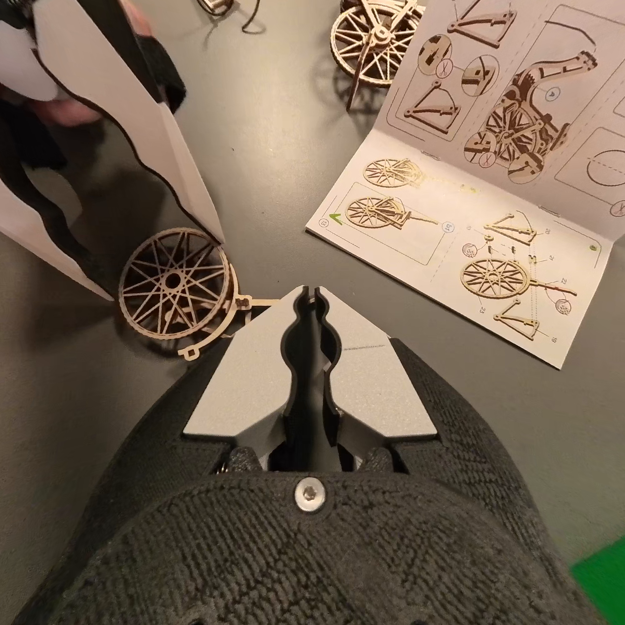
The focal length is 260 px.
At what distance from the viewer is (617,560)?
0.116 m

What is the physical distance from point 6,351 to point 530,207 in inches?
12.82

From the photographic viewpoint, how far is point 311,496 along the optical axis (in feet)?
0.175

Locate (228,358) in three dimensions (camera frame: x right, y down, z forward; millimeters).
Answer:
(-28, 15, 88)

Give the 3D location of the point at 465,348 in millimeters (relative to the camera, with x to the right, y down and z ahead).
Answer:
(85, 20, 147)

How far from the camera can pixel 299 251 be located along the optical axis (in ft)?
0.531

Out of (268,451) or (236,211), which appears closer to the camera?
(268,451)

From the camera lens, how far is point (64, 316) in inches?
6.13

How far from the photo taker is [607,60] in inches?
5.00

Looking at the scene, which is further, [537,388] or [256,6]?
[256,6]

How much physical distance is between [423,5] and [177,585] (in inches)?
13.30

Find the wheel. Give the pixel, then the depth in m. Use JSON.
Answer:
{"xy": [174, 282], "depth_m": 0.154}

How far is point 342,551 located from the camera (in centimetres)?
4.3

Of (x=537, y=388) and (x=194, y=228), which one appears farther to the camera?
(x=194, y=228)

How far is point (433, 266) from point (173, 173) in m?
0.146

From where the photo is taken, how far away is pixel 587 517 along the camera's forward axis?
0.127 meters

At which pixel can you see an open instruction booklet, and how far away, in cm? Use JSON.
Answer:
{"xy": [473, 209], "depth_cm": 16.4}

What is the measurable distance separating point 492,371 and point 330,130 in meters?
0.183

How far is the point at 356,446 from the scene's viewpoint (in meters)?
0.071
